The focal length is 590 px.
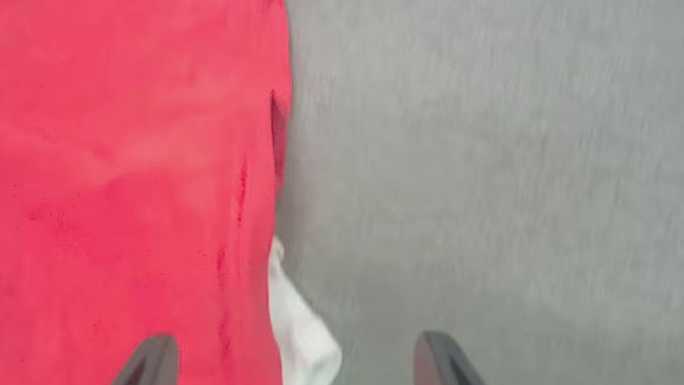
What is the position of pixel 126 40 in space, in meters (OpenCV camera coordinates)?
(-0.093, -0.066, 0.250)

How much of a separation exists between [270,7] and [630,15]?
153 millimetres

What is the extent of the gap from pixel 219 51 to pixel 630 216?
0.574 feet

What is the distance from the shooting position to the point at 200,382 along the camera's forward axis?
18.3 centimetres

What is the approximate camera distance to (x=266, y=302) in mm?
196

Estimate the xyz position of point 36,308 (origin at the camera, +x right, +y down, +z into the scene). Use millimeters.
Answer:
(-112, 42, 200)

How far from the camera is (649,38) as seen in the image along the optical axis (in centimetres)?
26.1

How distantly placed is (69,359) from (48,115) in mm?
102

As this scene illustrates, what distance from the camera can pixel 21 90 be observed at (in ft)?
0.790

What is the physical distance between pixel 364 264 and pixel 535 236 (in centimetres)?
6.5

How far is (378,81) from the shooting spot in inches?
9.93

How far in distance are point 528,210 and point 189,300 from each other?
0.132 meters

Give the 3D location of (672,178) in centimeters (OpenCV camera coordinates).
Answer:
(12.7, -0.5, 23.7)

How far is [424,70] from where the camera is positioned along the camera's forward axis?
0.254 metres

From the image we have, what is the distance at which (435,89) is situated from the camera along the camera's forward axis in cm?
25.0

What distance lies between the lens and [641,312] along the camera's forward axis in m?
0.220

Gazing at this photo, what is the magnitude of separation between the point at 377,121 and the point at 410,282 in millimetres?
68

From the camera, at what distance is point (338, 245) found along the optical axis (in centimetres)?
22.8
